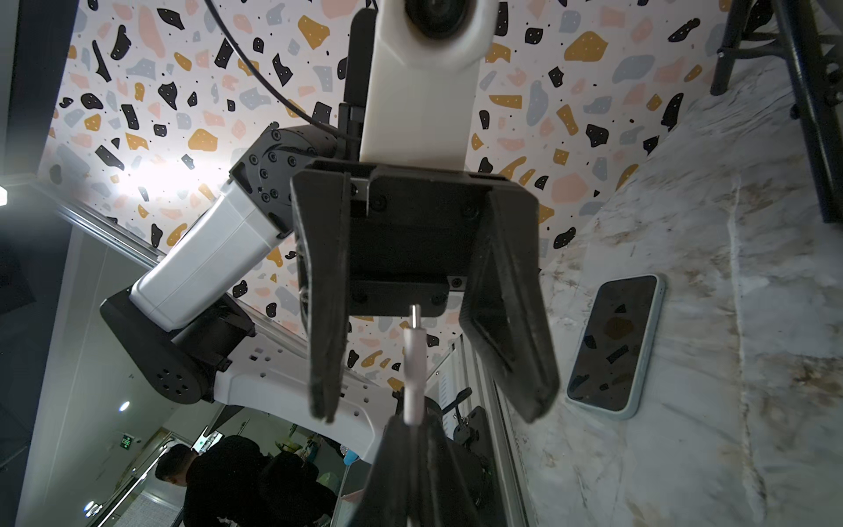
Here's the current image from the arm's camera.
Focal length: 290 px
the phone left/right from fingers (meters; count right as positive)	+0.20
